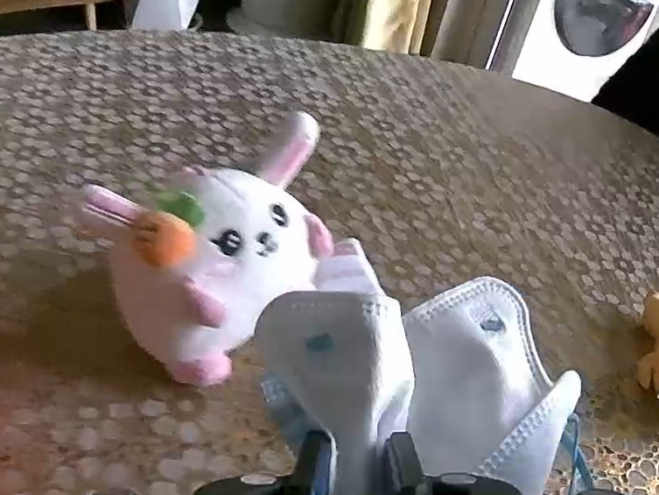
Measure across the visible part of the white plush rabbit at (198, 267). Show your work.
Physical size ≈ 10.9 cm
Opposite edges: (115, 297), (324, 224)
Size in the image = √((324 - 115)² + (297 - 224)²) = 221 px
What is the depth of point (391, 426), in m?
0.148
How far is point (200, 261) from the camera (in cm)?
28.1
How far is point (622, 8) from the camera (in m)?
1.918
